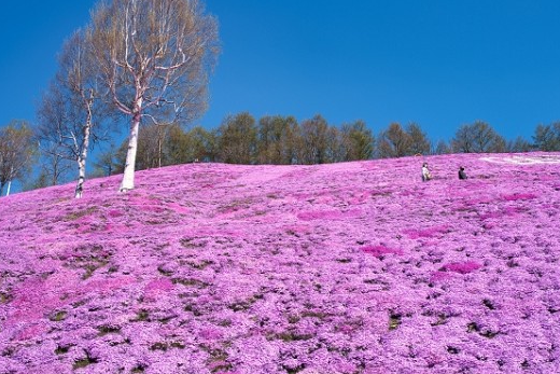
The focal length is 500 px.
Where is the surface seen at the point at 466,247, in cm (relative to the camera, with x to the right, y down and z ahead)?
(658, 212, 1760)

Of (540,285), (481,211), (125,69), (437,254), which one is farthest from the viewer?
(125,69)

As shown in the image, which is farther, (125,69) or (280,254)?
(125,69)

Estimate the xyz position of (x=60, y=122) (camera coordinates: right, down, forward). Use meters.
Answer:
(-17.96, -5.30, 40.76)

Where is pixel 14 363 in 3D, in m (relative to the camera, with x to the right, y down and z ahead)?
(-5.65, 3.76, 10.67)

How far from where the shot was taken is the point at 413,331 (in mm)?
11193

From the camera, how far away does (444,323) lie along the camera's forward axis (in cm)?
1165

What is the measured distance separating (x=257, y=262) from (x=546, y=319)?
8749 mm

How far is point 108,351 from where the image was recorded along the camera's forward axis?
10.8m

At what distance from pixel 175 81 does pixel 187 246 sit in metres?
23.3

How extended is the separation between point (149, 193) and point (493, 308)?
74.7ft

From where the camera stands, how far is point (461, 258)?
1646 cm

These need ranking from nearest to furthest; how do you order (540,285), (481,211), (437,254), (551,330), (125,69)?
(551,330), (540,285), (437,254), (481,211), (125,69)

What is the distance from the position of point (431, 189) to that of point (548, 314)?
19251 mm

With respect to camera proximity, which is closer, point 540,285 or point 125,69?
point 540,285

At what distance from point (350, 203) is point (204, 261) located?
13.4m

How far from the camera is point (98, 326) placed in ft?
40.1

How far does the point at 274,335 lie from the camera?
37.7ft

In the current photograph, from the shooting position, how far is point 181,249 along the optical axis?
18.3 metres

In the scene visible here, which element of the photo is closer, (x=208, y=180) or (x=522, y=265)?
(x=522, y=265)

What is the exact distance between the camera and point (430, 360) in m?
9.84

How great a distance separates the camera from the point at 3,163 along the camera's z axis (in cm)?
6544

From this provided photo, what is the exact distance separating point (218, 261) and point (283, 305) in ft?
14.1
